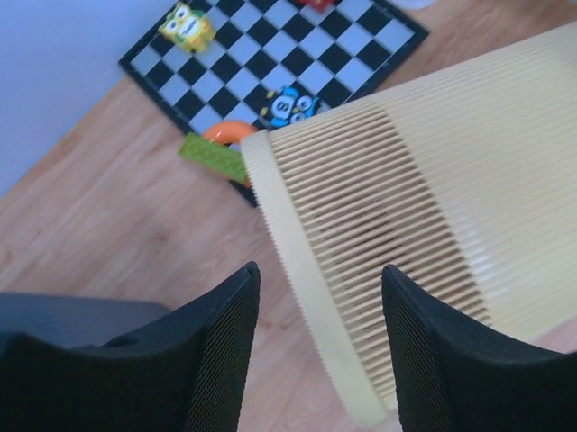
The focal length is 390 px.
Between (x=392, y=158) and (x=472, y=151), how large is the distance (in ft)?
0.172

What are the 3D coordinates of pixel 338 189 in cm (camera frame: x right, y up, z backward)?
(3.3, 1.7, -24.8)

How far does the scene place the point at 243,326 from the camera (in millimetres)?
116

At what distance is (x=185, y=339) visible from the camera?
0.076m

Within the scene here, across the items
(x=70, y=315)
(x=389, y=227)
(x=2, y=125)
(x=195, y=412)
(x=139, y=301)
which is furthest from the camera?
(x=2, y=125)

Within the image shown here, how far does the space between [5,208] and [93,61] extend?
265mm

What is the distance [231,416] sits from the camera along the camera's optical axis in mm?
104

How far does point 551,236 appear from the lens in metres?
0.224

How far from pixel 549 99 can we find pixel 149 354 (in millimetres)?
291

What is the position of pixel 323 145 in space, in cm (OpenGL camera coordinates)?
(2.4, 4.7, -26.2)

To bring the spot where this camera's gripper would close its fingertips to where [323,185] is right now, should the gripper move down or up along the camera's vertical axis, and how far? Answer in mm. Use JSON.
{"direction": "up", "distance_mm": 39}

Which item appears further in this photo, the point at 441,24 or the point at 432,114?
the point at 441,24

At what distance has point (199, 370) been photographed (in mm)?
76

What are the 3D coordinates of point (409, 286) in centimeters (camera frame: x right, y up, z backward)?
(3.6, -2.1, -11.2)

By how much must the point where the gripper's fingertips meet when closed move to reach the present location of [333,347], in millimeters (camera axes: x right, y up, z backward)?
(14, -58, -78)

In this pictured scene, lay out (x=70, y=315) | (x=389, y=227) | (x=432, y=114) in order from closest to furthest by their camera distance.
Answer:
(x=389, y=227) → (x=432, y=114) → (x=70, y=315)

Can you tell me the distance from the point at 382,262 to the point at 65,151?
22.30 inches

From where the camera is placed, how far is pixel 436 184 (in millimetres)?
239

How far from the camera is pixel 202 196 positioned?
21.37 inches

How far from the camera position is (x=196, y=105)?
1.796 ft

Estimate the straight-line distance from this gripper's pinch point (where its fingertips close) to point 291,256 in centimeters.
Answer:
8.5

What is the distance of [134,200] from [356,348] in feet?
1.447

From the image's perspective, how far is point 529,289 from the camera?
22.2 cm

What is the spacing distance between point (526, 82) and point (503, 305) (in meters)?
0.156

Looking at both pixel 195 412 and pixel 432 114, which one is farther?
pixel 432 114

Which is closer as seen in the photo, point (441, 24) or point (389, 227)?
point (389, 227)

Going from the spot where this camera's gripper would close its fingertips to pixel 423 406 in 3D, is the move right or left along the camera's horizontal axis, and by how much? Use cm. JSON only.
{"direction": "right", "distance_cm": 1.8}
